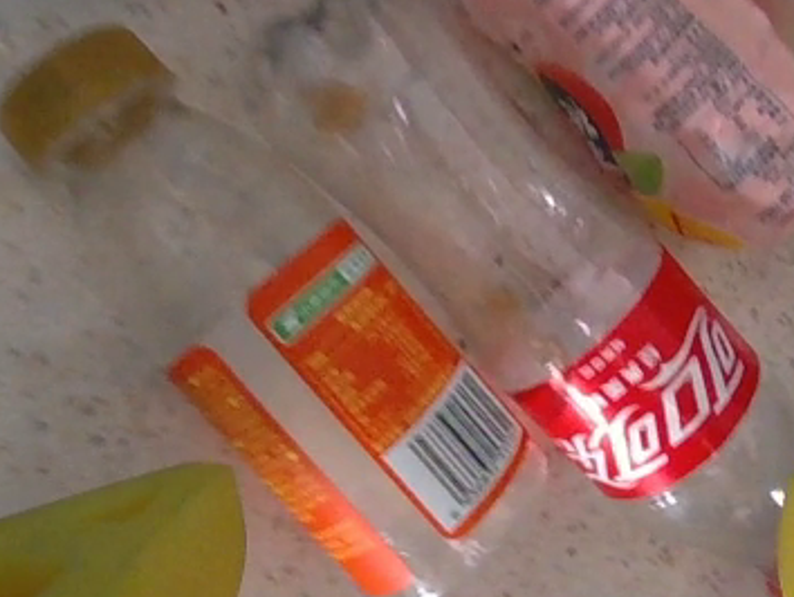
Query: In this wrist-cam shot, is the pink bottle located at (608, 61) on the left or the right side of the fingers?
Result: right
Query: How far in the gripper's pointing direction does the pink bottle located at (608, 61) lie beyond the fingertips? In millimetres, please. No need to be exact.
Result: 172
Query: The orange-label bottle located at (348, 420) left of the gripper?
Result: yes
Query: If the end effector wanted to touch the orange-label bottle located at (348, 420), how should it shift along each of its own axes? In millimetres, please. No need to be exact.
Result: left 36, down 62, forward 84
